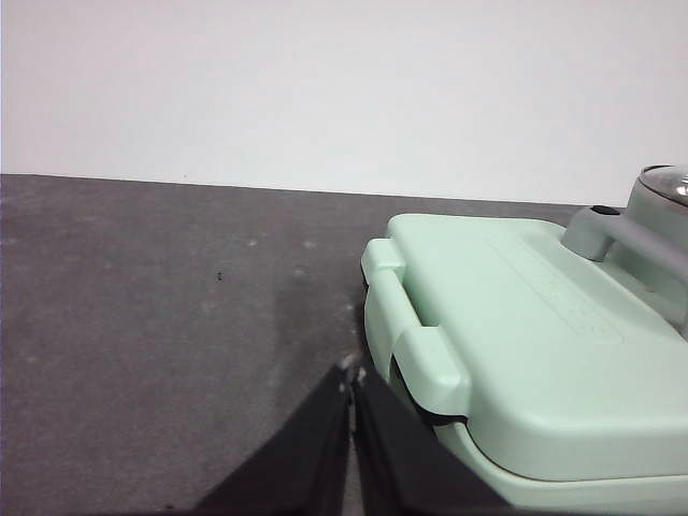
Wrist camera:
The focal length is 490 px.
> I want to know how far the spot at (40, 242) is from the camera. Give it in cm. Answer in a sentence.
The estimated depth of the spot at (40, 242) from the camera is 48.3 cm.
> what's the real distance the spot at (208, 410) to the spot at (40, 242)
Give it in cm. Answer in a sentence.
The distance of the spot at (208, 410) from the spot at (40, 242) is about 30.1 cm.
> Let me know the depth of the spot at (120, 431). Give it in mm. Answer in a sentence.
The spot at (120, 431) lies at roughly 284 mm from the camera.
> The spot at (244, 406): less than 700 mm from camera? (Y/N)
Y
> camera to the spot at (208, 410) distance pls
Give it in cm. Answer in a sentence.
In camera coordinates, the spot at (208, 410) has a depth of 30.6 cm.
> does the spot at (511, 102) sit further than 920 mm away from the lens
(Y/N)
N
